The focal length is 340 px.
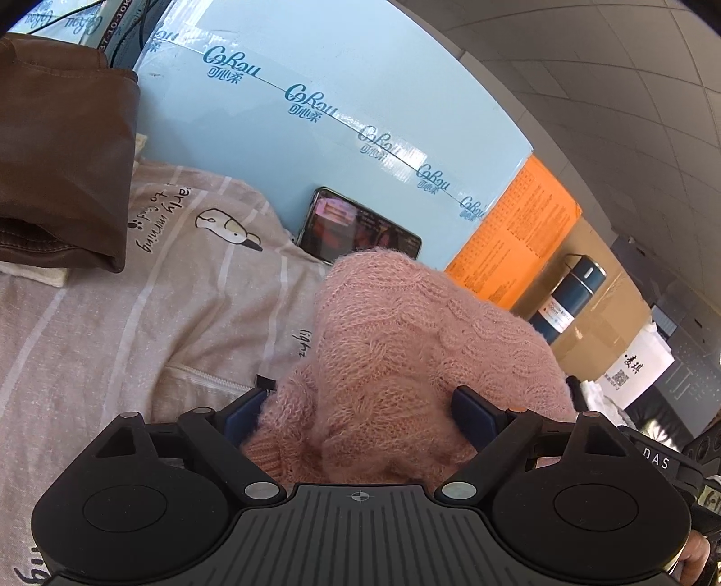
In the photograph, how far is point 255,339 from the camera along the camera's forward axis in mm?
188

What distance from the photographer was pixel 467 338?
156 mm

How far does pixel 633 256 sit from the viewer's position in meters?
4.681

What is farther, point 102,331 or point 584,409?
point 584,409

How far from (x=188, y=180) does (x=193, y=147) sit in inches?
1.36

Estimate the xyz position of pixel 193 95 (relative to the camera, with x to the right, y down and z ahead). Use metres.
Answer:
(-0.150, -0.190, 0.226)

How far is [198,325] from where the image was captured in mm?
164

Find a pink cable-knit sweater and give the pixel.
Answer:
(406,343)

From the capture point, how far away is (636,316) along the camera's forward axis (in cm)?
63.7

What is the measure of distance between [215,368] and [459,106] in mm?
365

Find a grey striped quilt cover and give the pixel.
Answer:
[113, 325]

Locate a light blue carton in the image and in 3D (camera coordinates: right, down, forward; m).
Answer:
(316,90), at (-0.043, -0.207, 0.267)

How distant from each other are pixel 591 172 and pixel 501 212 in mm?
4933

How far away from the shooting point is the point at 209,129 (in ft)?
0.828

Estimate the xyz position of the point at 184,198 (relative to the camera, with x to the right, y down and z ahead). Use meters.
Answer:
(-0.139, -0.088, 0.228)

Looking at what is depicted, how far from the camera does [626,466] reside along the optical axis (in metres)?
0.055

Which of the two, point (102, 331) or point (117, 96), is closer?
point (102, 331)

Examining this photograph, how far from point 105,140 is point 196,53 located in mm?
138

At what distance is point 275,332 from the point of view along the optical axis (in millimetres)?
204

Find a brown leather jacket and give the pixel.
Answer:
(59, 149)

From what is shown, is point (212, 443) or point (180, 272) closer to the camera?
point (212, 443)

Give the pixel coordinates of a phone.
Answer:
(356, 226)
